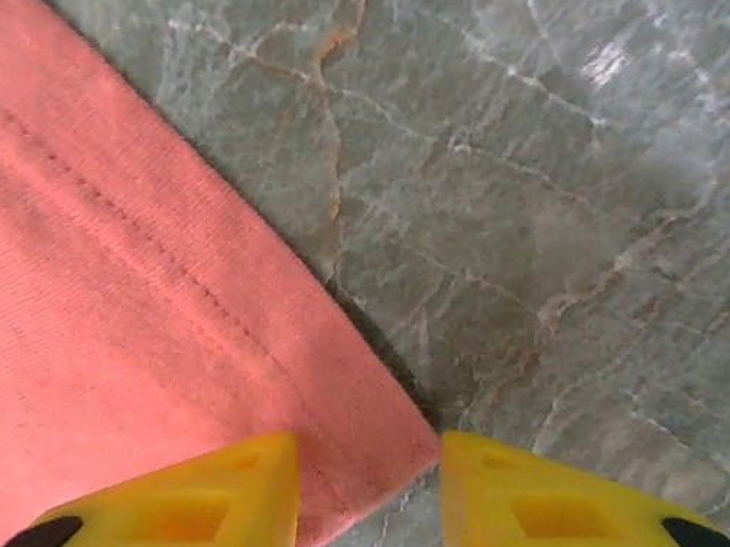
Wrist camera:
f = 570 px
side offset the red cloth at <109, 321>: 4.0 cm left
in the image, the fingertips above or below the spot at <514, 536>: above
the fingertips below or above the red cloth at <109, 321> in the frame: below
